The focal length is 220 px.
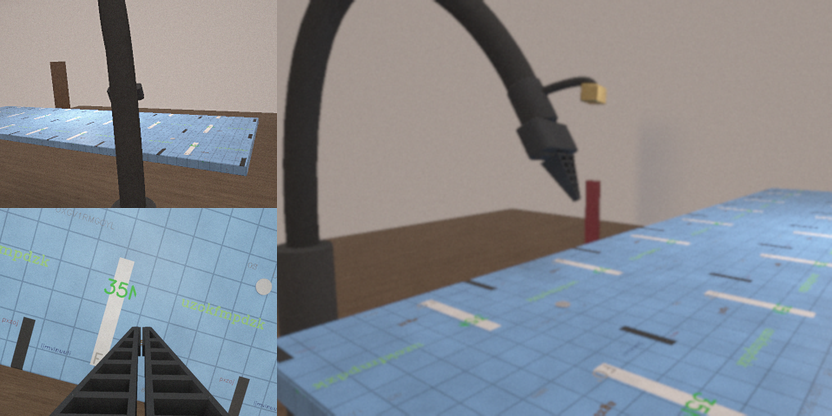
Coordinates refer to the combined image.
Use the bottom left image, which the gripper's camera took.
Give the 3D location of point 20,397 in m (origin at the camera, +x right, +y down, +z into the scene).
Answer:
(-0.581, 0.421, 1.080)

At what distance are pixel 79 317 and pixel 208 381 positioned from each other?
16.1cm

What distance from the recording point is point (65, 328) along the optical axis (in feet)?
0.79

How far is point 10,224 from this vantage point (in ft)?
0.76

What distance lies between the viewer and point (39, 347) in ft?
0.79

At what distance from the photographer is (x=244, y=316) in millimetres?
248

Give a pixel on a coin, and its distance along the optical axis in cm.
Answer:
(263, 286), 24.5 cm

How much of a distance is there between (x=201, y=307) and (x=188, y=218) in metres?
0.10

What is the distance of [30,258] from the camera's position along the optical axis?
235 mm

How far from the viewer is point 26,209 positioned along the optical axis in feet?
0.76

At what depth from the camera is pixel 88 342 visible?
0.24 metres

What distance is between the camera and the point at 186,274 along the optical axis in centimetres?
24.3

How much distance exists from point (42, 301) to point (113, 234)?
105mm

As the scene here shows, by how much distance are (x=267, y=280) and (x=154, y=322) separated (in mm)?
136

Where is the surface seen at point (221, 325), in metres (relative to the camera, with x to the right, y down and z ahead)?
(0.094, 0.015, 0.248)
